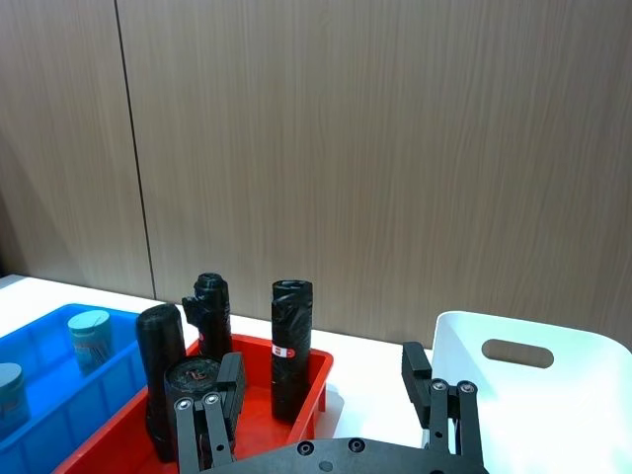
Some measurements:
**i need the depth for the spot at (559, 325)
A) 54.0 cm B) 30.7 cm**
A

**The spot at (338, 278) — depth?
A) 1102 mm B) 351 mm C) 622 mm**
C

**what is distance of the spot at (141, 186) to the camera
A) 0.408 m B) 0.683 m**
B

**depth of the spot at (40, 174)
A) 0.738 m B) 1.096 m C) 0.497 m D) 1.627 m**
A

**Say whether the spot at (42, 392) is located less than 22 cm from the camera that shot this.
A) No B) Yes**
A

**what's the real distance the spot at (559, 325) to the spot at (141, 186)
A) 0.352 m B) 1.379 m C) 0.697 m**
C

